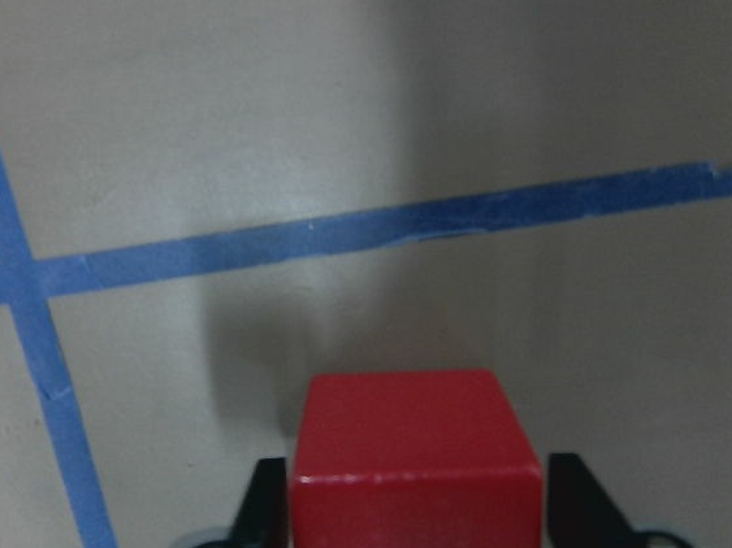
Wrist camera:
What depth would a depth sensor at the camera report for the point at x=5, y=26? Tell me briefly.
The point at x=5, y=26 sits 14.4 centimetres from the camera.
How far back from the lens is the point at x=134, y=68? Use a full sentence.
The camera is separated from the point at x=134, y=68 by 14.7 centimetres.
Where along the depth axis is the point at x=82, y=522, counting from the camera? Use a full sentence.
The picture puts the point at x=82, y=522 at a depth of 18.8 centimetres.
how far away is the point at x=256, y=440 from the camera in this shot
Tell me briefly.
The point at x=256, y=440 sits 17.9 centimetres from the camera.
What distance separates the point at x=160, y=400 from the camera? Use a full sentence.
The range from the camera to the point at x=160, y=400 is 17.5 centimetres.
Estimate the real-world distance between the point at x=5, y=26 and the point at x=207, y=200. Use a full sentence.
The actual distance between the point at x=5, y=26 and the point at x=207, y=200 is close to 6.1 centimetres.
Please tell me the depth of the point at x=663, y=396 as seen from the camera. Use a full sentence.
From where the picture was taken, the point at x=663, y=396 is about 17.4 centimetres away.
